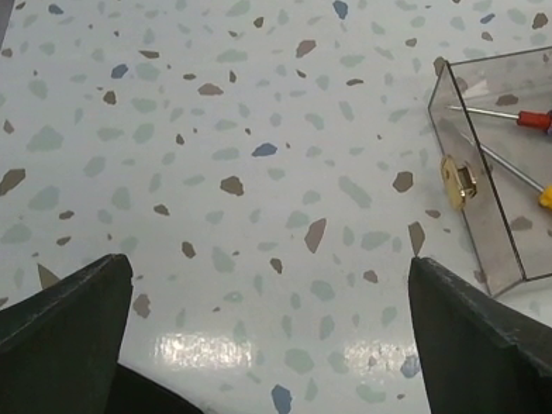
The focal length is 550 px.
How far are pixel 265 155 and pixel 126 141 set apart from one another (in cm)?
11.2

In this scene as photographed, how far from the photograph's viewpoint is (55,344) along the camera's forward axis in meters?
0.104

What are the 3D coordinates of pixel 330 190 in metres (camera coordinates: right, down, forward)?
(0.041, -0.013, 0.417)

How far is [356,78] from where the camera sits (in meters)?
0.452

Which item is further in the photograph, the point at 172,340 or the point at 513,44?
the point at 513,44

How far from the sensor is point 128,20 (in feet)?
1.583

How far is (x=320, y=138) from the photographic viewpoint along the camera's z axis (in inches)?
17.08

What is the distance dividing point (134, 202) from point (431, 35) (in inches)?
11.25

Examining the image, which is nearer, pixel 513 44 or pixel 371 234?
pixel 371 234

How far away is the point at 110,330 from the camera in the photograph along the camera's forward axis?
13.4 cm

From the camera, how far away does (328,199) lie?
1.362ft

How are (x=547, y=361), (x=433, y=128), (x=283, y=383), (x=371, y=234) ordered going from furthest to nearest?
(x=433, y=128), (x=371, y=234), (x=283, y=383), (x=547, y=361)

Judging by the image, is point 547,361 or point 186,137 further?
point 186,137

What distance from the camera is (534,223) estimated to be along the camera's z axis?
40.2cm

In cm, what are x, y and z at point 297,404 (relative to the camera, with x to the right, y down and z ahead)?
(1.5, 12.9, 36.5)

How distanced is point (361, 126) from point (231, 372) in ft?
0.689

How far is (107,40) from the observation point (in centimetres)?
47.6

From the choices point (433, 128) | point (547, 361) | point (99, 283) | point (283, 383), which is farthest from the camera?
point (433, 128)

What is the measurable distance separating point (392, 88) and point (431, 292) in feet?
1.143

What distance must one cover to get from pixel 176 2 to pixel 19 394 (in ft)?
1.490

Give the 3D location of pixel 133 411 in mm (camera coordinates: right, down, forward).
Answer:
(-88, 126, 348)

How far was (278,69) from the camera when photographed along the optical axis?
1.503 feet

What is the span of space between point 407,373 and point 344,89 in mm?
226
